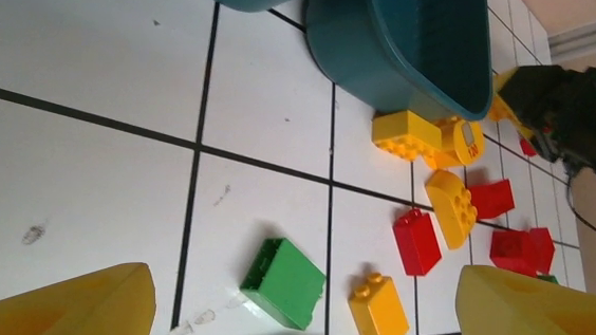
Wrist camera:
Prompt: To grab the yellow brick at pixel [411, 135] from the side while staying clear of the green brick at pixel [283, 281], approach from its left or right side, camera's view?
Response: right

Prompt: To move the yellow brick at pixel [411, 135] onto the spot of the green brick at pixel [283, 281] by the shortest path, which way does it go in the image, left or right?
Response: left

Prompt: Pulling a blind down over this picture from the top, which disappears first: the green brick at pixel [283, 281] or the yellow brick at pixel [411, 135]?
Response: the yellow brick

